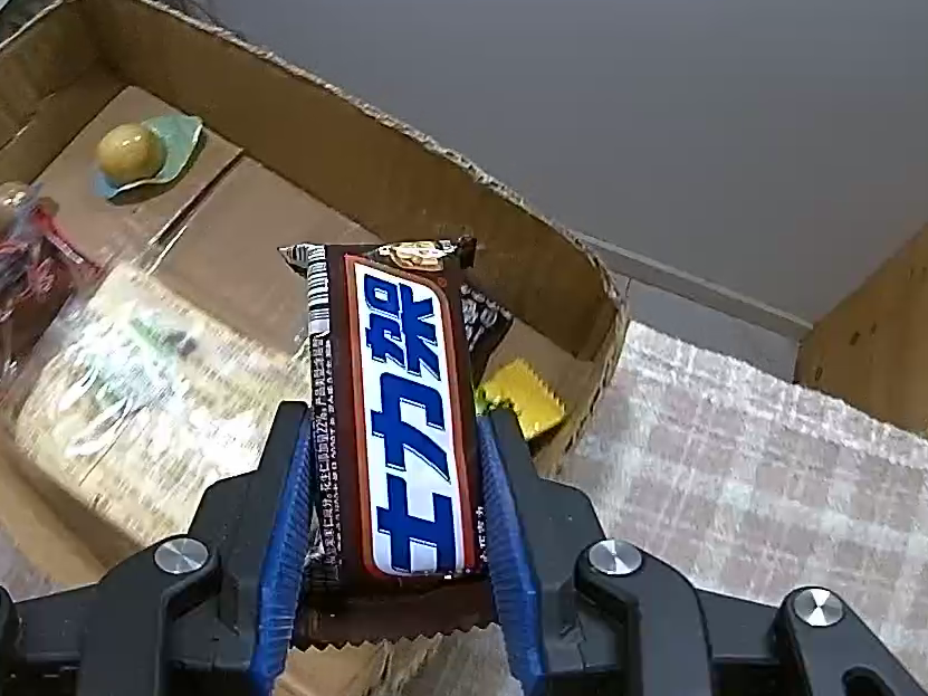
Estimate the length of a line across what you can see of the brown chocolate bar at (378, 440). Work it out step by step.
Physical size ~ 2.5 cm
Edge pixels: (313, 443), (475, 437)
Size in the image = sqrt((475 - 313)**2 + (443 - 437)**2) = 162 px
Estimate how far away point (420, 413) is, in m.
0.106
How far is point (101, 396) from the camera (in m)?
0.207
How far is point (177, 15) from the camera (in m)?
0.244
